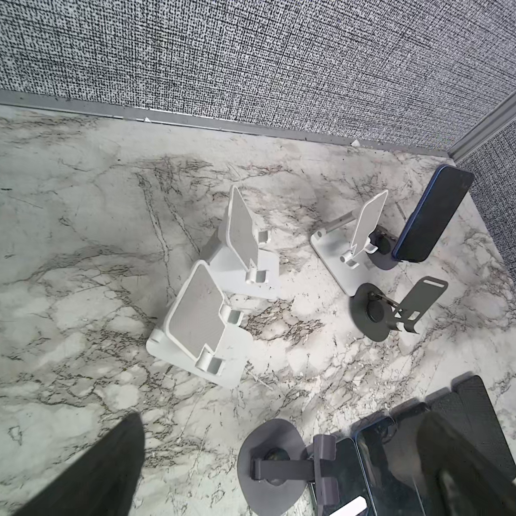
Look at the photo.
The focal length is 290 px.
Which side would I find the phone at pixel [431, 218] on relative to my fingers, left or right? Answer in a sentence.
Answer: With the gripper as reference, the phone at pixel [431, 218] sits to the right.
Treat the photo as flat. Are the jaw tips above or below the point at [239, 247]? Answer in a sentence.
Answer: The jaw tips appear below the point at [239, 247] in the photo.
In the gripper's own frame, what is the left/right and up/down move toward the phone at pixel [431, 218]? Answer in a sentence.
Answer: The sideways and vertical offset from the gripper's axis to the phone at pixel [431, 218] is 23.6 cm to the right and 5.1 cm down.
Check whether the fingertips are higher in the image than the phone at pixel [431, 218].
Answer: No.
